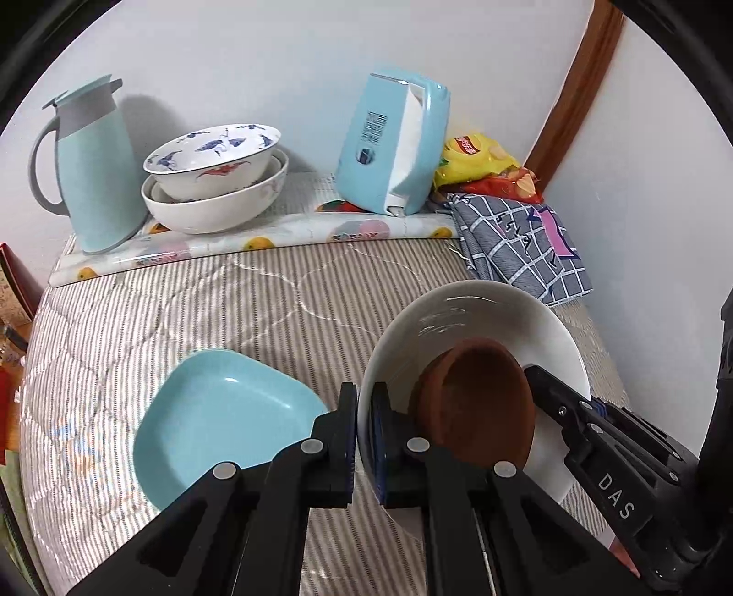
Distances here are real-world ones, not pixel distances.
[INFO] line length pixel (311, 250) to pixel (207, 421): 22.6 centimeters
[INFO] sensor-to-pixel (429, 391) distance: 10.6 centimeters
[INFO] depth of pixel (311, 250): 33.2 centimeters
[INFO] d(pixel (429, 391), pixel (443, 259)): 30.0 centimeters
